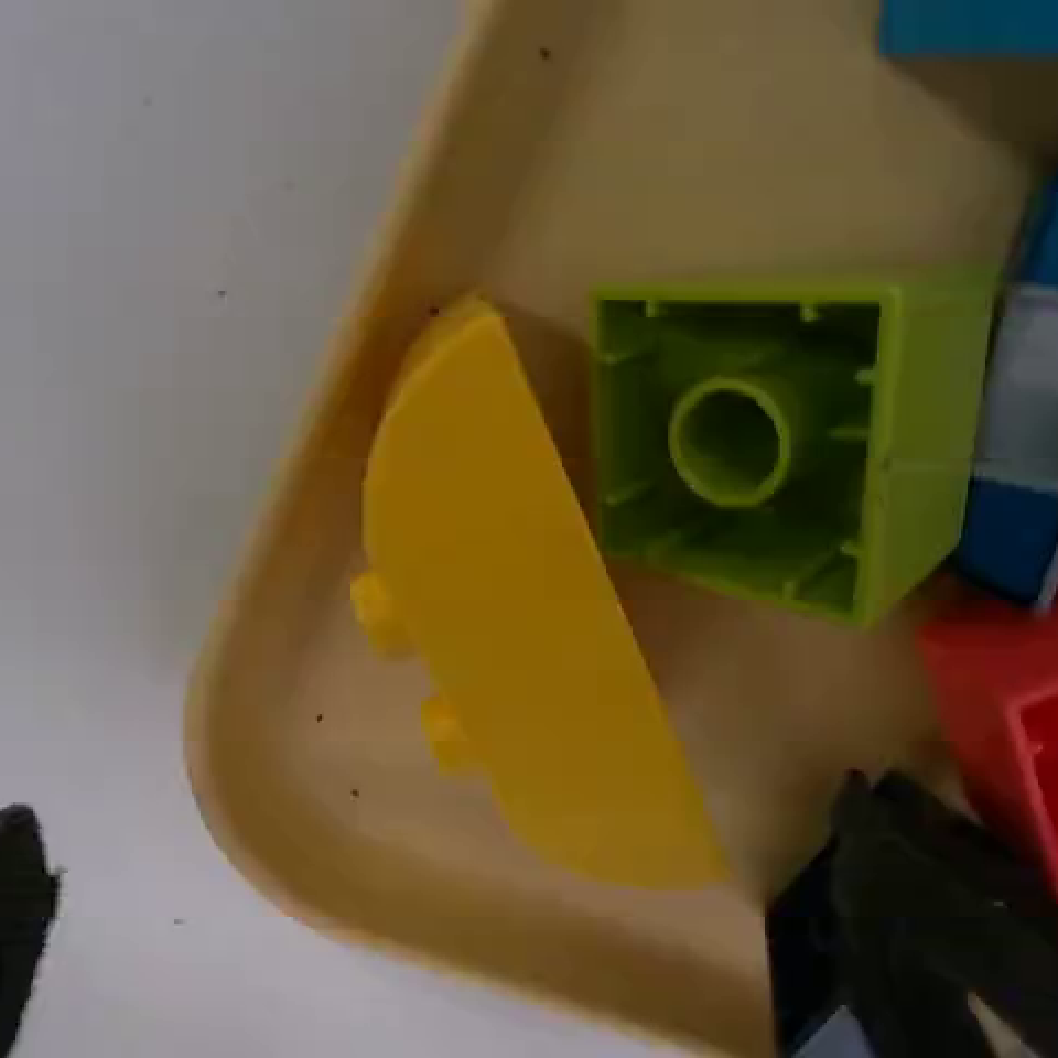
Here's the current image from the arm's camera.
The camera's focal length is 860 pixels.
the yellow block at pixel (532, 618) breadth	2.1 centimetres
the green block at pixel (918, 441) breadth	4.0 centimetres
range the green block at pixel (918, 441) to the yellow block at pixel (532, 618)	4.0 centimetres
